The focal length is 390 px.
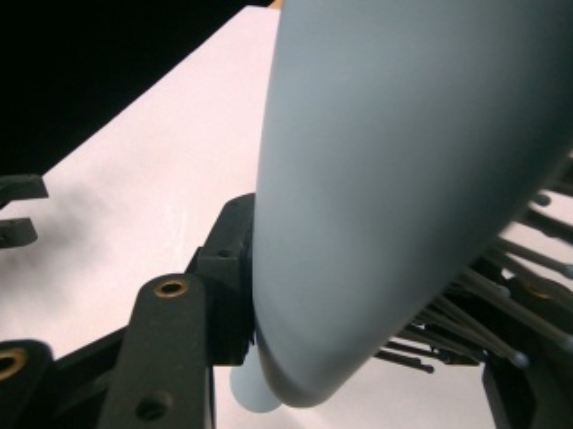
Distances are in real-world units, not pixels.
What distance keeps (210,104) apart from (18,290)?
0.875 ft

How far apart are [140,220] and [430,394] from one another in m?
0.28

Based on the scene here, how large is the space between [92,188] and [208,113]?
0.491 ft

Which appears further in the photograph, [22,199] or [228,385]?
[22,199]

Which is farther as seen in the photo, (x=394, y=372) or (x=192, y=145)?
(x=192, y=145)

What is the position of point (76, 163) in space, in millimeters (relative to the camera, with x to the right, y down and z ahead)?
(-248, -61, 468)

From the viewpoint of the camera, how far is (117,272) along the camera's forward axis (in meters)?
0.34

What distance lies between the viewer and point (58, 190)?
448 millimetres

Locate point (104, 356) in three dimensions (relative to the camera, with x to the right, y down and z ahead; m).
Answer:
(-0.032, 0.025, 0.069)

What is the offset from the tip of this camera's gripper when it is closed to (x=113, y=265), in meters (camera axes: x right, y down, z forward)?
(-0.165, 0.038, 0.236)

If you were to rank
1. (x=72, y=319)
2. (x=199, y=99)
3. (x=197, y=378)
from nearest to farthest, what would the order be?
(x=197, y=378) → (x=72, y=319) → (x=199, y=99)

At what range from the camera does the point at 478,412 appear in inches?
7.68

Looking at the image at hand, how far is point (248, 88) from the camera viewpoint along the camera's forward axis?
44.2 cm

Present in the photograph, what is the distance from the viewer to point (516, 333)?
0.213 feet

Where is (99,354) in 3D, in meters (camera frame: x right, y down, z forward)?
(-0.032, 0.024, 0.068)

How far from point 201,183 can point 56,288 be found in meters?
0.16

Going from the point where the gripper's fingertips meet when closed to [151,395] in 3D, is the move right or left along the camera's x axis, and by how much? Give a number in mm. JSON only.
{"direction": "left", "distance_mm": 31}

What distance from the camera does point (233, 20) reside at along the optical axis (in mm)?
559

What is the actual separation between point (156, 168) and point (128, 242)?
8.9 centimetres

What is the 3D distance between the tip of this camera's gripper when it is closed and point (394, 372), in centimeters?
14.5

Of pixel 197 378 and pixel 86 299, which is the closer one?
pixel 197 378

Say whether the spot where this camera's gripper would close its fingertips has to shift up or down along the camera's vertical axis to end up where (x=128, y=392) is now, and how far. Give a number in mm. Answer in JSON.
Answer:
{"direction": "down", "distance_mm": 17}

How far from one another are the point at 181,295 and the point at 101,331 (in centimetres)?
28.0

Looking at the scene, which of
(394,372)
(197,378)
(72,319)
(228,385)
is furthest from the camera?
(72,319)

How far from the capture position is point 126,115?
1.634 feet

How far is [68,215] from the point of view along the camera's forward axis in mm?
413

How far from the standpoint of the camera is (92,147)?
0.48 m
